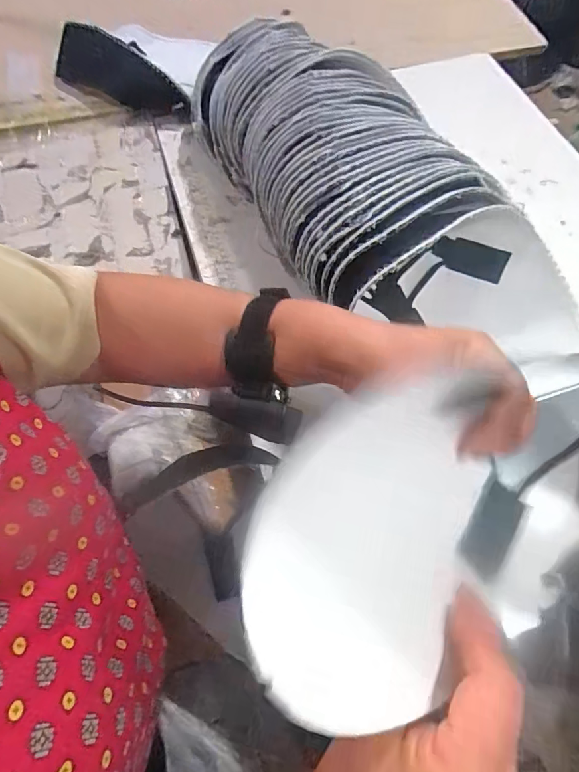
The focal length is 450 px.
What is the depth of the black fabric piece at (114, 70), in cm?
60.9
